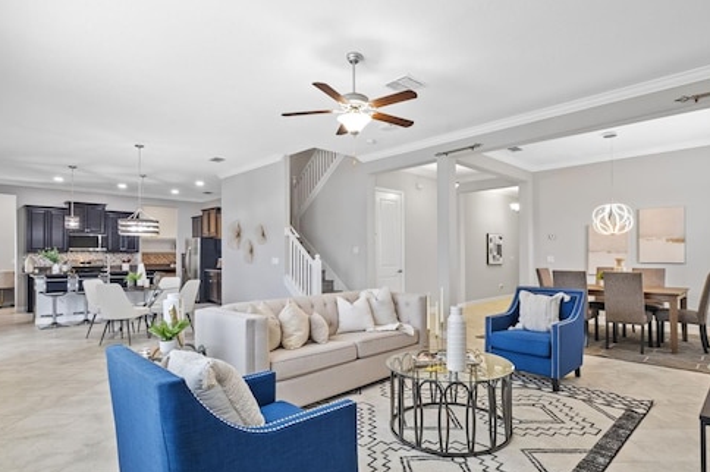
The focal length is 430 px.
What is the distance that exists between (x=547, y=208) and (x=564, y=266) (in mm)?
1124

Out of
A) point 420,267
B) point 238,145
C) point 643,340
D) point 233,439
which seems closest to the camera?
point 233,439

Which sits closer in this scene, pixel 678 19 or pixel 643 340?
pixel 678 19

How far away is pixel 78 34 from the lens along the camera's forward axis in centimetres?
335

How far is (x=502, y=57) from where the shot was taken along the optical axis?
141 inches

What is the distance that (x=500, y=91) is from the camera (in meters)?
4.33

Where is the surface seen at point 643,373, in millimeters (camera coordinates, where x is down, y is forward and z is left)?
(1385, 4132, -2914)

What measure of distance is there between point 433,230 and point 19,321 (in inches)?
318

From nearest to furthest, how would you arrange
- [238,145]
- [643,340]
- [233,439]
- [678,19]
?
1. [233,439]
2. [678,19]
3. [643,340]
4. [238,145]

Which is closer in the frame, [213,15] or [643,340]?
[213,15]

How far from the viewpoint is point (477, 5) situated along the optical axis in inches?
112

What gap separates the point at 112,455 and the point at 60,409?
1.21m

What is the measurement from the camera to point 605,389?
3.67 meters

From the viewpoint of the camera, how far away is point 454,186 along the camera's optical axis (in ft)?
19.6

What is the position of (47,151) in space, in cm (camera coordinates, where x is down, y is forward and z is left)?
(-130, 706, 476)

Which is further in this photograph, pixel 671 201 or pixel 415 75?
pixel 671 201

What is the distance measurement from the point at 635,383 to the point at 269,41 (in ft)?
14.3

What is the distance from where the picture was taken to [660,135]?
605cm

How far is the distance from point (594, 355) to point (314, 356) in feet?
11.4

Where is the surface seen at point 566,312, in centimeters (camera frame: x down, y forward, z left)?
(75, 405, -207)

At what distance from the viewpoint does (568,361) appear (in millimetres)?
3727

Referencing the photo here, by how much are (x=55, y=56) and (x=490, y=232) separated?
9252mm

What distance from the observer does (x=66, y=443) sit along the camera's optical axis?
2.95 meters
